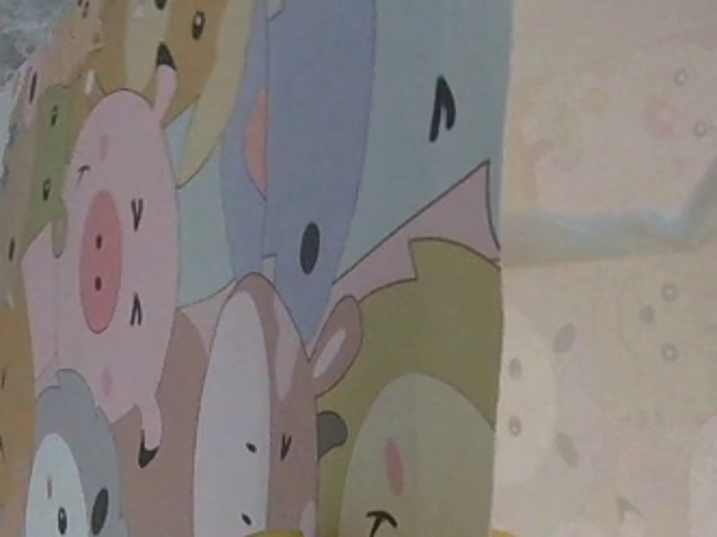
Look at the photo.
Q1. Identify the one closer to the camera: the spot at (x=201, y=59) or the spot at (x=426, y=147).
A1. The spot at (x=426, y=147)

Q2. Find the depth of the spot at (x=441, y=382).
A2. 0.07 m

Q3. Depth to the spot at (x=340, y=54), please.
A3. 0.09 m

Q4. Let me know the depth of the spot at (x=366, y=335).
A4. 0.08 m

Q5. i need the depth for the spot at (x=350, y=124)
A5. 0.09 m

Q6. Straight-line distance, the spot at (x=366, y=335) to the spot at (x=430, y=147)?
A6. 0.02 m

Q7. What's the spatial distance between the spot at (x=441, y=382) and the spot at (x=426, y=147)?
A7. 0.02 m

